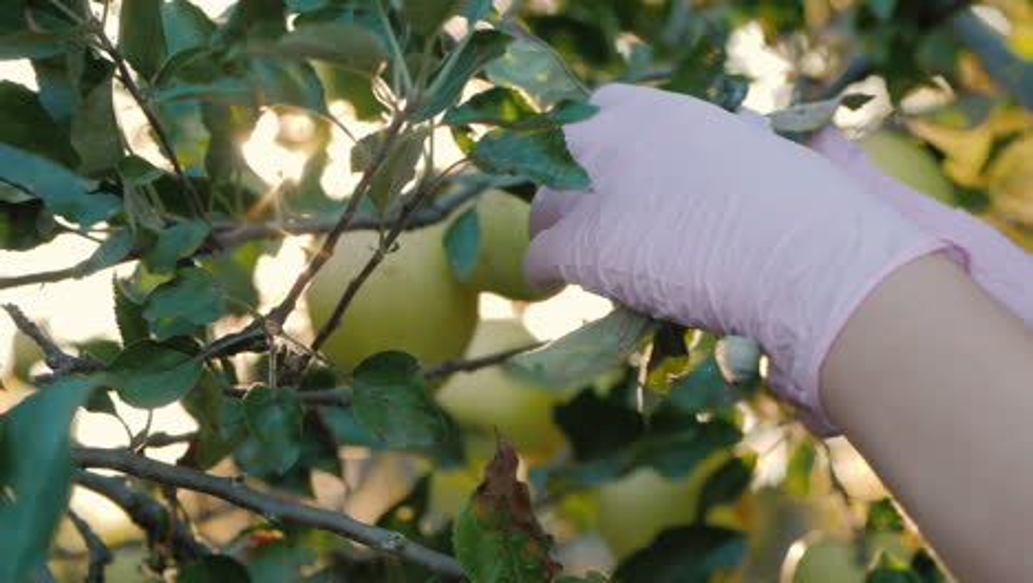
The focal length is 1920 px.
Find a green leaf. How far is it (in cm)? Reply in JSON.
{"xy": [586, 352], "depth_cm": 80.0}
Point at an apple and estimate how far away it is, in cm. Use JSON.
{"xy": [393, 301], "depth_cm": 97.4}
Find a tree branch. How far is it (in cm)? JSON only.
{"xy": [268, 506], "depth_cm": 73.3}
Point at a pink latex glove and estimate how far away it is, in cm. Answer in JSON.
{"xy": [720, 232], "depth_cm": 78.7}
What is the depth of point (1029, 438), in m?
0.697
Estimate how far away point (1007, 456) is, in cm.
69.9
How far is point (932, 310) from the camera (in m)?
0.722
